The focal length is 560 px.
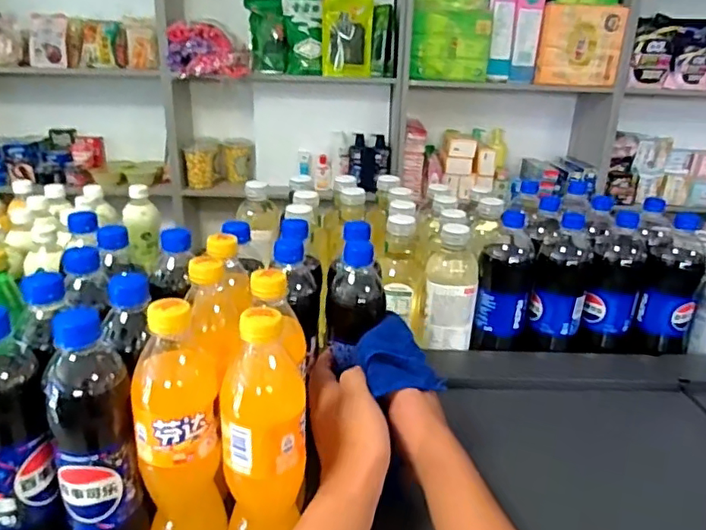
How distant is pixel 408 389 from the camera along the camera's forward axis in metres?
0.504

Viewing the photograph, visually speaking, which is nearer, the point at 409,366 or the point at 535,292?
the point at 409,366

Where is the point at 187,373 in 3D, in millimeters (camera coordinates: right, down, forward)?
(-122, 80, 411)

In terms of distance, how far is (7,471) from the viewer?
0.407m

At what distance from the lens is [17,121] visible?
204.4cm

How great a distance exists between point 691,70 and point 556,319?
1.438 meters

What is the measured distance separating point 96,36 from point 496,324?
1729 mm

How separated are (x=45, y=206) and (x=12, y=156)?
4.273ft

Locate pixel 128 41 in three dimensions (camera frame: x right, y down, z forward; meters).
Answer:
(-0.763, -0.761, 1.899)

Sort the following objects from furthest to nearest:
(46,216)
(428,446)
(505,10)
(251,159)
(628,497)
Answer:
(251,159) → (505,10) → (46,216) → (628,497) → (428,446)

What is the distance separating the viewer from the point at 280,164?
2.037 metres

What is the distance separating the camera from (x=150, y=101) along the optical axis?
201.5 centimetres

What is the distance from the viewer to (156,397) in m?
0.399

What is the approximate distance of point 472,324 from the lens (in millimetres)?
808

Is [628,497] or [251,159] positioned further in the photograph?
[251,159]

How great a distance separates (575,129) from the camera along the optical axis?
2.041m

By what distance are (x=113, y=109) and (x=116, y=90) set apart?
0.266ft

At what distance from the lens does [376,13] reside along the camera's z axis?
1.812 meters

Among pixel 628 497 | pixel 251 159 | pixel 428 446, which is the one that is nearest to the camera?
pixel 428 446

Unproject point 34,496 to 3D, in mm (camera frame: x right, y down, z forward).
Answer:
(-243, 176, 426)

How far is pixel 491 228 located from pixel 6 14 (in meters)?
1.799

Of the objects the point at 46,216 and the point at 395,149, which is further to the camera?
the point at 395,149

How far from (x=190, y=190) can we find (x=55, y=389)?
164.2 centimetres
